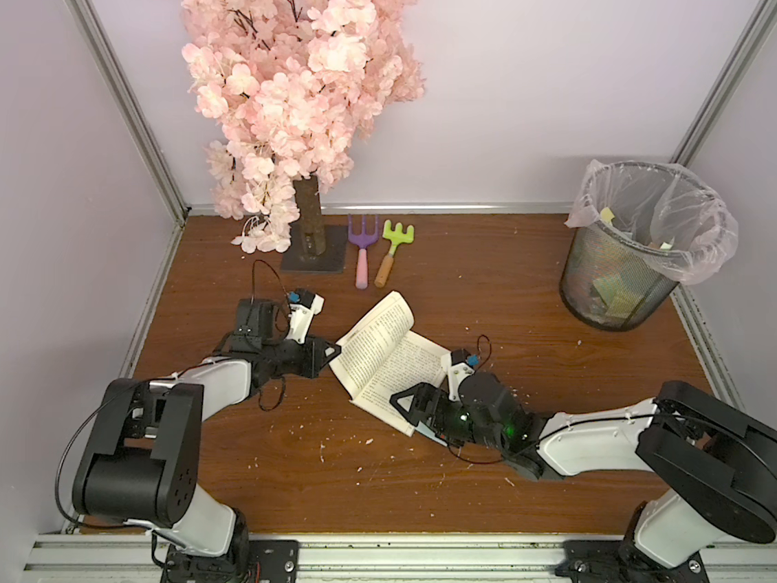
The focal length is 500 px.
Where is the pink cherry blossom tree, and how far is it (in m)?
(287, 69), 0.688 m
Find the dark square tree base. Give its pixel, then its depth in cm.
(332, 258), 114.6 cm
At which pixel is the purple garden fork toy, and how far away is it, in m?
(362, 240), 1.169 m
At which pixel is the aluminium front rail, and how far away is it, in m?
(406, 569), 0.763 m
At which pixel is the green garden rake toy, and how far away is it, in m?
(395, 236), 1.184 m
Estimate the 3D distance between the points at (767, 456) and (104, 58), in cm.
114.6
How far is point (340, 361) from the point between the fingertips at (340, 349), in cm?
2.2
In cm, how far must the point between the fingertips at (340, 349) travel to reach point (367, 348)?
5.2
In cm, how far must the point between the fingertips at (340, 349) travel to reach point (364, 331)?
5.5
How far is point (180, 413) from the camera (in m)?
0.481
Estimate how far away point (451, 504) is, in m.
0.810
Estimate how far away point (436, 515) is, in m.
0.804
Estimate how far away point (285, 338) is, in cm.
83.9
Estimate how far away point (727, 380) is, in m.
0.997
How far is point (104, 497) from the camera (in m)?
0.452
